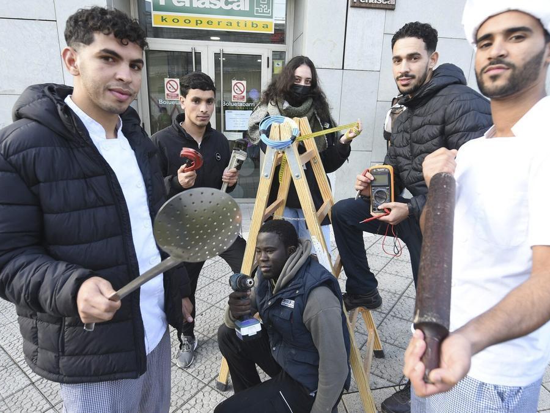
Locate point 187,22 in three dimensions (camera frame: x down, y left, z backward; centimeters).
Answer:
(-314, 150, -590)

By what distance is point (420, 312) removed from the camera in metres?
0.65

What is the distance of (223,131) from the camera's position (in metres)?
6.48

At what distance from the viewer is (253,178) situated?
6951mm

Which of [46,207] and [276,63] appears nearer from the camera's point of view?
[46,207]

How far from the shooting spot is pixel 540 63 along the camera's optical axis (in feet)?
3.19

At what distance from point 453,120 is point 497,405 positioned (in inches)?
53.8

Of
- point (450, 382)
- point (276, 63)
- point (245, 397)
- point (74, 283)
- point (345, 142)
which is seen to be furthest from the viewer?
point (276, 63)

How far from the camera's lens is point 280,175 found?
246 cm

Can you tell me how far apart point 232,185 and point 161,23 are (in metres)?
4.55

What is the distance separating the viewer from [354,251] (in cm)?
243

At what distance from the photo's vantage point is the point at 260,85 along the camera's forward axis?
6.40 metres

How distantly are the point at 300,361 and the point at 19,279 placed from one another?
4.53 ft

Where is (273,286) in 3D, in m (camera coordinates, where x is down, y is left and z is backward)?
(0.48, 0.01, -2.06)

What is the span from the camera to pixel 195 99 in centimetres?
271

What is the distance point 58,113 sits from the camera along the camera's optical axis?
4.19ft

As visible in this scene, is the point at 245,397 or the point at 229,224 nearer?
the point at 229,224

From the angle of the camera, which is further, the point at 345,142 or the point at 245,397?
the point at 345,142

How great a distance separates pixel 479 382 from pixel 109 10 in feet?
6.28

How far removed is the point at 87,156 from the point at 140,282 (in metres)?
0.67

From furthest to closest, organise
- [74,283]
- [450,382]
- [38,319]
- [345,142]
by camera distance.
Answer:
[345,142] → [38,319] → [74,283] → [450,382]

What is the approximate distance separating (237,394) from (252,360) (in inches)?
10.5

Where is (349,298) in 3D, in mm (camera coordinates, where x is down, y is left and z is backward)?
(660, -540, -2444)
